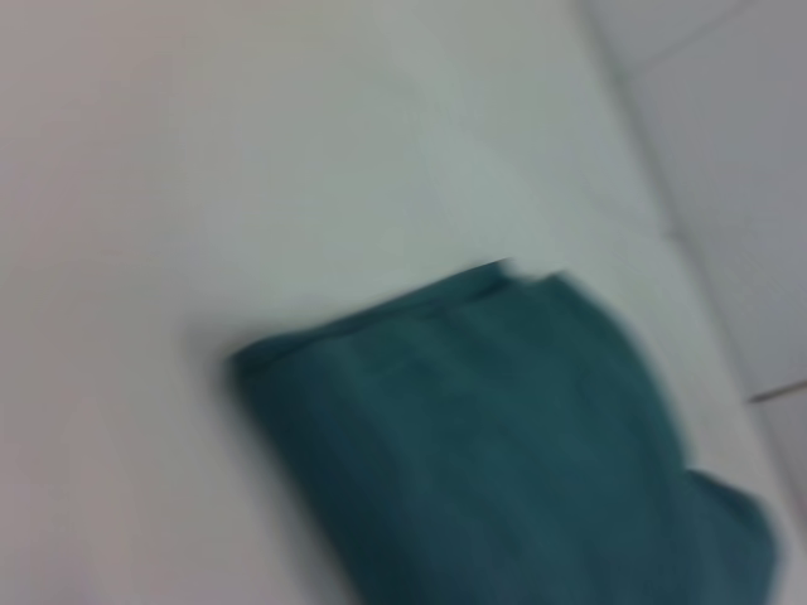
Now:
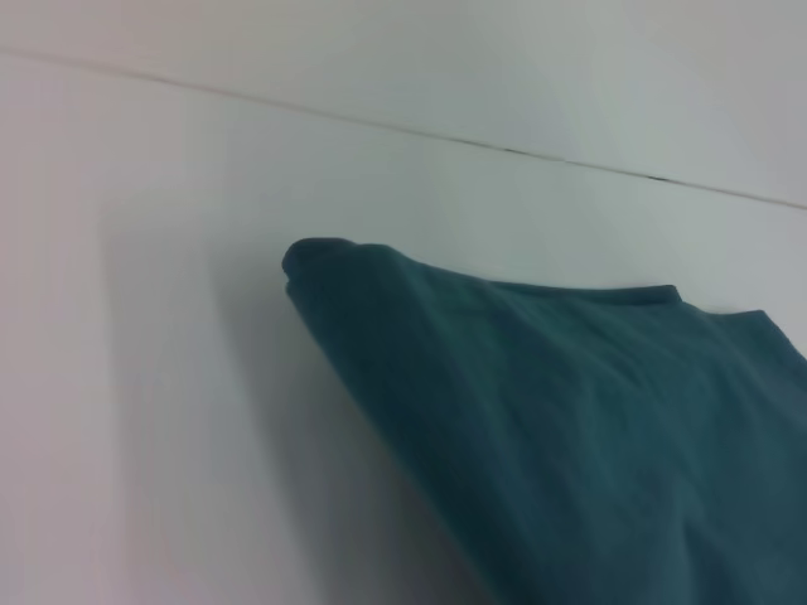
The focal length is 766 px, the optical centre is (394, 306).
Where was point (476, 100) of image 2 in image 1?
out of view
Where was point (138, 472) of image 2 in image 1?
out of view
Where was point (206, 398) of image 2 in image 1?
out of view
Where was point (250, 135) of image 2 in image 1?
out of view
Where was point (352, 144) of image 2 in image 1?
out of view
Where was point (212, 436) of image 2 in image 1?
out of view
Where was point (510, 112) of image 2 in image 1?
out of view
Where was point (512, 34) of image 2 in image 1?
out of view
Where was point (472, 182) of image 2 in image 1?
out of view
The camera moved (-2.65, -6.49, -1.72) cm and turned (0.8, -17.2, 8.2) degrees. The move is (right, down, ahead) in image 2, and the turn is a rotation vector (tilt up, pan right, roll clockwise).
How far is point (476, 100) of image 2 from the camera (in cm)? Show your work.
Match in image 1: out of view, so can't triangulate
Estimated depth ≈ 38.2 cm
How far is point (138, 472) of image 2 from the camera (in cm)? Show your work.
Match in image 1: out of view, so can't triangulate
Estimated depth ≈ 21.3 cm
